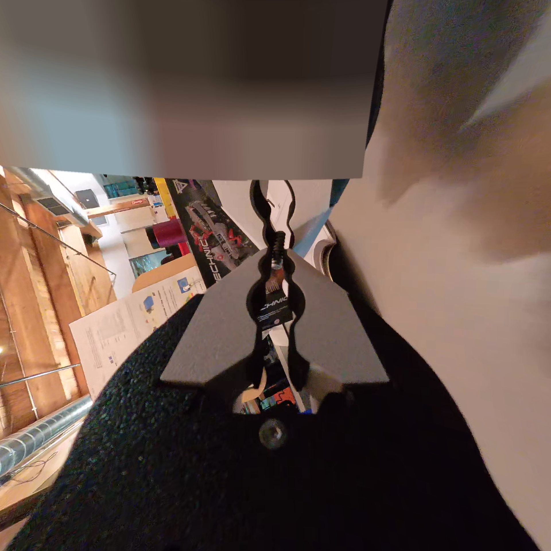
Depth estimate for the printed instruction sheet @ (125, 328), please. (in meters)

roughly 0.539 meters

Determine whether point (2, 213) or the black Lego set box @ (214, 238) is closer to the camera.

the black Lego set box @ (214, 238)

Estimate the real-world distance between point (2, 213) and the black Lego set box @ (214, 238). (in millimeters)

roughly 5470 millimeters

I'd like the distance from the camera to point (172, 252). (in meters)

roughly 2.849 meters

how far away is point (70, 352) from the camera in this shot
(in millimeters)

roughly 4522 millimeters

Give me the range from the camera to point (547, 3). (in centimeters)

roughly 9.0 centimeters

